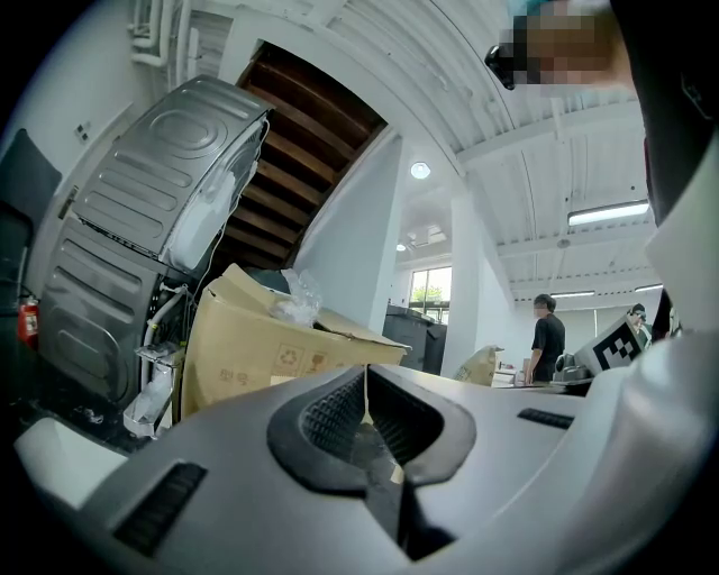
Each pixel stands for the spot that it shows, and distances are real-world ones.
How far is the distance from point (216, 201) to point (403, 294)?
12.696 feet

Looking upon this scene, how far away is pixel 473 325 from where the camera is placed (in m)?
1.116

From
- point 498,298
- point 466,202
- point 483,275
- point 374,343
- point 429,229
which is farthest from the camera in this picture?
point 498,298

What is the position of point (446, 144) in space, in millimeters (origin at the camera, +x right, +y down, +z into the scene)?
(745, -1234, 1138)

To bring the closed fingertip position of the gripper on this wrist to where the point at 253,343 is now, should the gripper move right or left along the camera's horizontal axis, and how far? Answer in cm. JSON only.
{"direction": "left", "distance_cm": 20.9}

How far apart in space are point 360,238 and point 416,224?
98.83 inches

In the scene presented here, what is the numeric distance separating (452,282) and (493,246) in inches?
65.57

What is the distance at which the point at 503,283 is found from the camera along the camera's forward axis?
10.781ft

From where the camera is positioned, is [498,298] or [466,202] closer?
[466,202]

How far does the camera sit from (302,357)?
1.064 feet

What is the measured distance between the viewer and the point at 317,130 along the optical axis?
1117 millimetres

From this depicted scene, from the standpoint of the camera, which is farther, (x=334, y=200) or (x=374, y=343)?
(x=334, y=200)

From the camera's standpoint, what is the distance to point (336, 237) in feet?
4.545

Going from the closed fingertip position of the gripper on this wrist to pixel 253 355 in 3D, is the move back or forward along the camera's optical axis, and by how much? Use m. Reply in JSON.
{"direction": "forward", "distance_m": 0.165}

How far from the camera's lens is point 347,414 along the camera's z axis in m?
0.082

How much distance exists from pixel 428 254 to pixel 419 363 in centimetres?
293.2

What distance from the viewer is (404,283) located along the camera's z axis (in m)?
4.045

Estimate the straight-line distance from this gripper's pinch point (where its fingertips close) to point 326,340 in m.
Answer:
0.263

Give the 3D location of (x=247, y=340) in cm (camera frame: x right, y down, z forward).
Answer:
(-20.9, 10.3, 27.1)

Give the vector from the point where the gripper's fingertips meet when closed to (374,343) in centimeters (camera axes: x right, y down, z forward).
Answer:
(2.6, 9.6, 31.1)

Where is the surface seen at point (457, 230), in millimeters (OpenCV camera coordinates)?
(936, -529, 1480)

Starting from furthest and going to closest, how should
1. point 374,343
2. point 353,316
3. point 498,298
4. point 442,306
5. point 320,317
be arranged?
point 498,298 → point 442,306 → point 353,316 → point 320,317 → point 374,343

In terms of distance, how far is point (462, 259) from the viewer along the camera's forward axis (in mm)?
1358

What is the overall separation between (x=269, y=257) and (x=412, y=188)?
233.8 cm

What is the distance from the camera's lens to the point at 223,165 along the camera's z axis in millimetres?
466

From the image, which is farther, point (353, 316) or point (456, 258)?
point (456, 258)

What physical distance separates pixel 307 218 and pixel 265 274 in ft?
3.100
